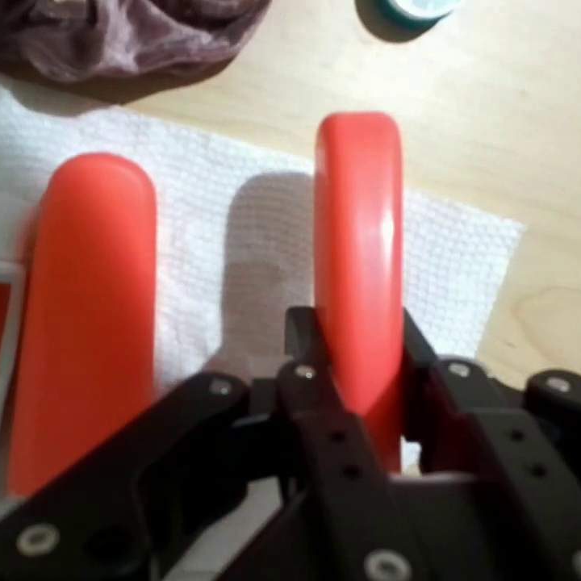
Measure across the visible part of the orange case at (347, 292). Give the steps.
Real size ≈ 2.2 cm
Endpoints: (314, 292), (402, 292)
Size in the image = 402 - 314 = 88 px
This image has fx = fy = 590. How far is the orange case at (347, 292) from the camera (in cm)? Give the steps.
Depth = focal length * real size / size in the image = 590 * 2.2 / 88 = 14.8 cm
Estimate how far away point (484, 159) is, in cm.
21.3
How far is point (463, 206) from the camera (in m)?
0.215
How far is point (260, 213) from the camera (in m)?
0.210
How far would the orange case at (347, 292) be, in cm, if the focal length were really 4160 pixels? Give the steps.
Depth = focal length * real size / size in the image = 4160 * 2.2 / 88 = 104.0 cm
